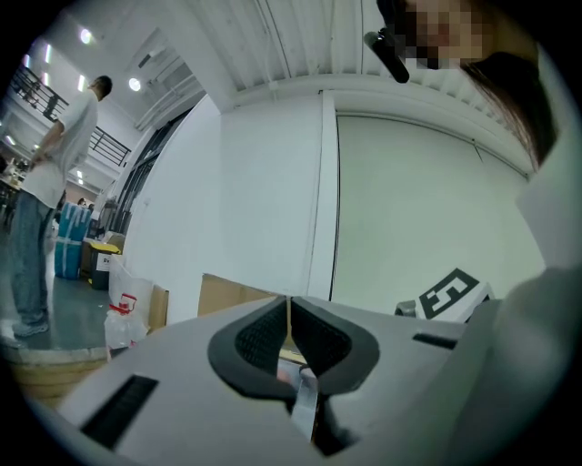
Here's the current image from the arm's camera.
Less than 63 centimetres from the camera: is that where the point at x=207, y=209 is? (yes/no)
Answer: no
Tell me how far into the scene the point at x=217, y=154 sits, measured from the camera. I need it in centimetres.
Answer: roughly 104.4 centimetres
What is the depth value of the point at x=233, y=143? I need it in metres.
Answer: roughly 1.034 metres
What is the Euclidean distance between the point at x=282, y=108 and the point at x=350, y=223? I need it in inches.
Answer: roughly 48.3 inches
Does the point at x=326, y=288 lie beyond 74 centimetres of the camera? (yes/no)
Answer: no
